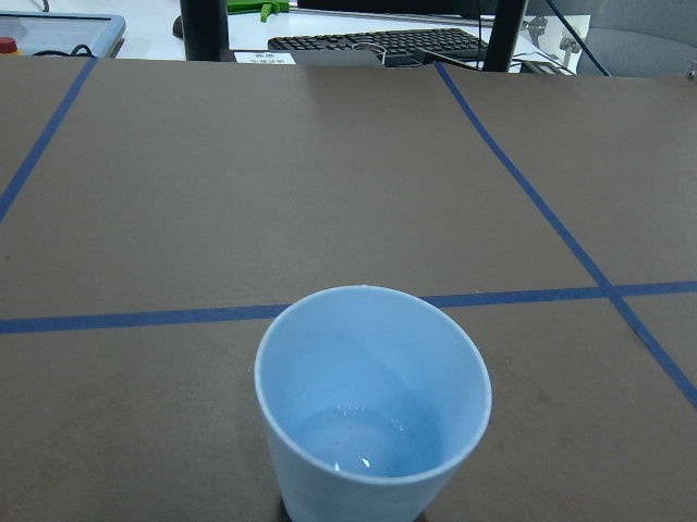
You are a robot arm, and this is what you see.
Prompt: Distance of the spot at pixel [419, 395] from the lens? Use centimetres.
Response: about 20.3 centimetres

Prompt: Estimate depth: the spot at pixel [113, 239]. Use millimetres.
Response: about 326 millimetres

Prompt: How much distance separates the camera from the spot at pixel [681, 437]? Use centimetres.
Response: about 25.4 centimetres

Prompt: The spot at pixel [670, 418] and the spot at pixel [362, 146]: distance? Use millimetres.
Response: about 311 millimetres

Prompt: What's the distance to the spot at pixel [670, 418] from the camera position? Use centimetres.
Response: about 26.2 centimetres

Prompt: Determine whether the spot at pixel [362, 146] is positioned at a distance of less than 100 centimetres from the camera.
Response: yes

